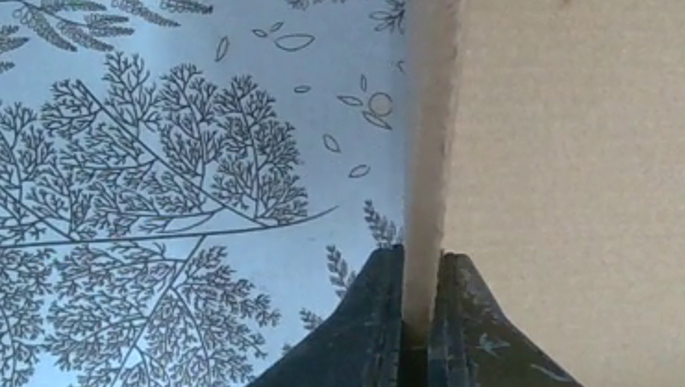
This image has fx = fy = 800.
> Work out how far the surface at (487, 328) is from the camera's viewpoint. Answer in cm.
around 10.0 centimetres
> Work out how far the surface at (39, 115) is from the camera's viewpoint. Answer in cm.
around 22.5 centimetres
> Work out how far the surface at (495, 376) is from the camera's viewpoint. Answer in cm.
around 8.5 centimetres
